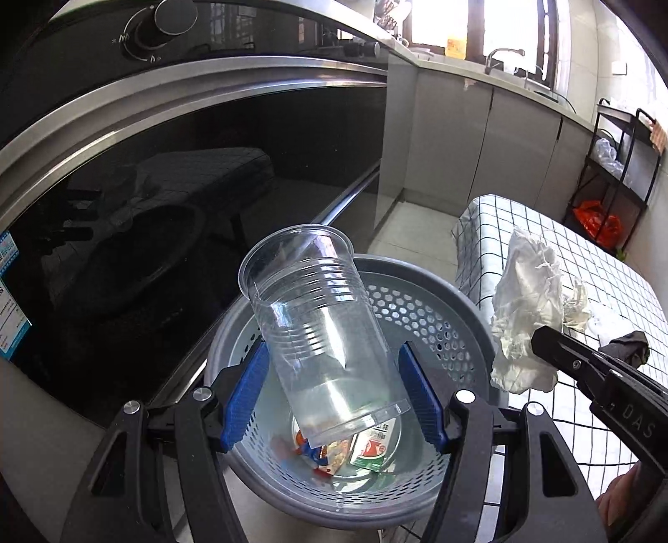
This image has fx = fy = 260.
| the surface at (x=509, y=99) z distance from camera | 703 mm |
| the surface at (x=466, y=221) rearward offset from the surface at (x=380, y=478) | 205 mm |
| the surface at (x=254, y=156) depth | 273 mm |
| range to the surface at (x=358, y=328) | 104 mm |
